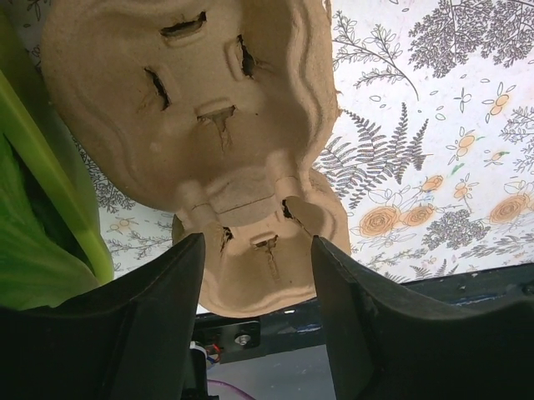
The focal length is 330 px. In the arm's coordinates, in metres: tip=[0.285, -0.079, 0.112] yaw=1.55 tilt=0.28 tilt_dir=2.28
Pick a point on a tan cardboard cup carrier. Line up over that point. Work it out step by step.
Tan cardboard cup carrier: at (192, 108)
Where the gripper would land: (247, 206)
Gap right in the image ≈ -0.021 m
Gap up in the image ≈ 0.037 m
Image right, in the arm's axes = (cos(yaw), sin(yaw)) = (cos(1.55), sin(1.55)) = (0.021, 1.000)
Image up, in the arm's axes = (-sin(yaw), cos(yaw)) = (-1.000, 0.021)
Move = gap right × image right + gap up × image up = -0.021 × (0.021, 1.000) + 0.037 × (-1.000, 0.021) = (-0.037, -0.020) m
Target = tip + move = (0.285, -0.079) + (-0.037, -0.020) = (0.248, -0.099) m
Distance to move = √((-0.037)² + (-0.020)²) = 0.042 m
Lined up already (within 0.02 m)? 0.042 ≥ 0.02, so no
